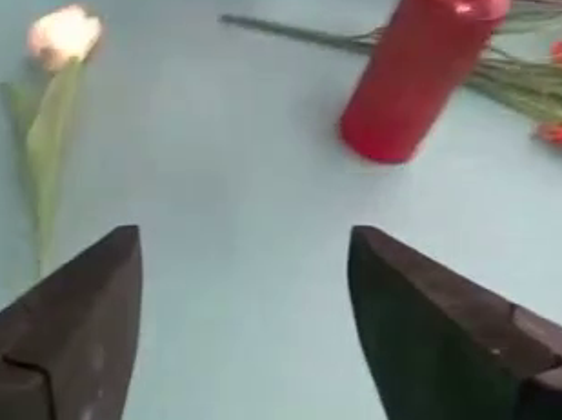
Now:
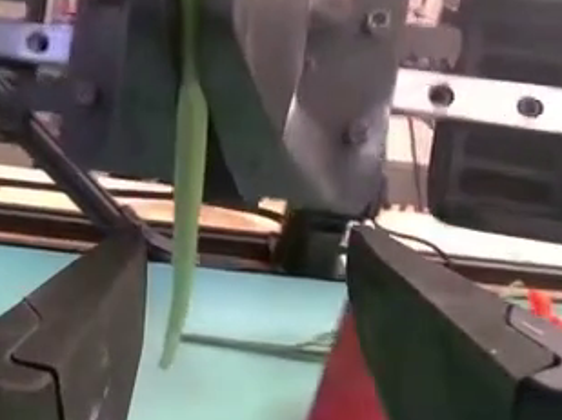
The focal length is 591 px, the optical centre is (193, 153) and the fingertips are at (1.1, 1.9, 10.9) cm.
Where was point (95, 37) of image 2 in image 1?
out of view
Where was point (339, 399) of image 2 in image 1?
[384, 81]
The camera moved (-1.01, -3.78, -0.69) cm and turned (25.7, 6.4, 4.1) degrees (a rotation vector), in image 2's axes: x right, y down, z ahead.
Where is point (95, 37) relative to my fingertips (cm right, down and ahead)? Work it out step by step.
Match in image 1: out of view, so can't triangulate
Depth: about 13.7 cm
Right of the camera = (x - centre x) * depth / focal length = (95 - 193) * 13.7 / 591 = -2.3 cm
Down from the camera = (y - centre y) * depth / focal length = (37 - 153) * 13.7 / 591 = -2.7 cm
From the fingertips = (right, down, depth) - fingertips = (-2.3, -2.7, 13.7) - (1.1, 1.9, 10.9) = (-3.4, -4.6, 2.8) cm
Is that point where the fingertips would close? no
